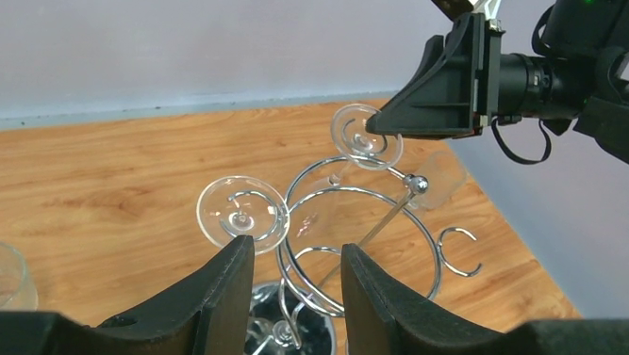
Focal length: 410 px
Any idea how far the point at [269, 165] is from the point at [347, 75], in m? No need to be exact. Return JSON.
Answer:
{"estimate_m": 0.30}
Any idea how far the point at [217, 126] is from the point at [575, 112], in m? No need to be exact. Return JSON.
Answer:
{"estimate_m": 0.50}
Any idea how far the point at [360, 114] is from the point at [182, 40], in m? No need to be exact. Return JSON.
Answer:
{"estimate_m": 0.35}
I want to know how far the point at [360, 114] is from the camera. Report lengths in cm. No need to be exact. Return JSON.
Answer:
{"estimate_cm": 38}
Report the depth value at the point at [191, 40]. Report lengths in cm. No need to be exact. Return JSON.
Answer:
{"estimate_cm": 60}
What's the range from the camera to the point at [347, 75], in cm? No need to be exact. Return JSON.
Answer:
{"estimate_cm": 85}
